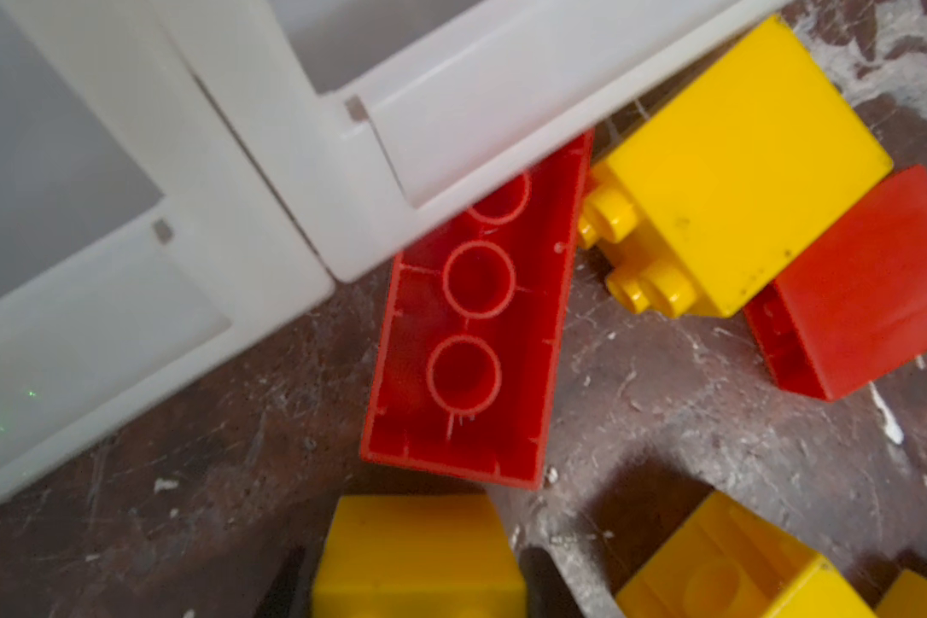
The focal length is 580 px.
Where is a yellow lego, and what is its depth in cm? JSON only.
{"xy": [753, 161], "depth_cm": 9.6}
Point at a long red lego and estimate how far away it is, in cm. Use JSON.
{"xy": [480, 282], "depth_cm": 10.6}
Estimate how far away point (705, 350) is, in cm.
12.6
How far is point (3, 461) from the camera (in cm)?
8.6
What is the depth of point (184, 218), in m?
0.073
